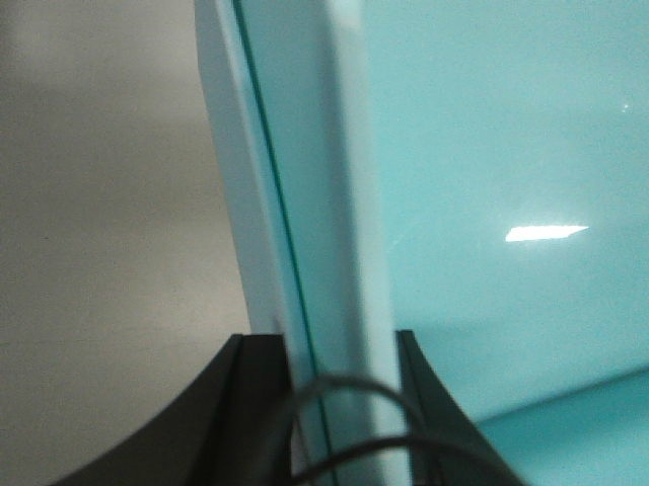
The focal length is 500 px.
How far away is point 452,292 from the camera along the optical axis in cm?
16.7

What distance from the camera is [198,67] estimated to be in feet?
1.643

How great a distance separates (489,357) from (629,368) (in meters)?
0.081

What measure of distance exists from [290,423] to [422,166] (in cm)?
9.5

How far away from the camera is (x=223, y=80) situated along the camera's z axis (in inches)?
5.63

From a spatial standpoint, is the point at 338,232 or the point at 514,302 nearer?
the point at 338,232

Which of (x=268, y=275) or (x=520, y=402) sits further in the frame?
(x=520, y=402)

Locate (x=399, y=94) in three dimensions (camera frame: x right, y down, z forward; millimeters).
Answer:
(27, -40, 159)

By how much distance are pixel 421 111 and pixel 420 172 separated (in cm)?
1.9

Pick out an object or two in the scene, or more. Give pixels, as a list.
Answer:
- blue bins [487, 152]

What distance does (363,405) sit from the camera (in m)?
0.080

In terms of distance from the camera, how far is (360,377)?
74mm

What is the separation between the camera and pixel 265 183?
0.096 meters

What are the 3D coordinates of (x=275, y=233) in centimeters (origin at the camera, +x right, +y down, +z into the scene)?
(-0.7, 0.2, 9.4)

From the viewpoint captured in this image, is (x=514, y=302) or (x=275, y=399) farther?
(x=514, y=302)

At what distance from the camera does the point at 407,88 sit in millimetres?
159

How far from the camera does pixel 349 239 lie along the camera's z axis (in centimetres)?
6.7

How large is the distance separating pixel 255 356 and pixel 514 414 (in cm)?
13.4
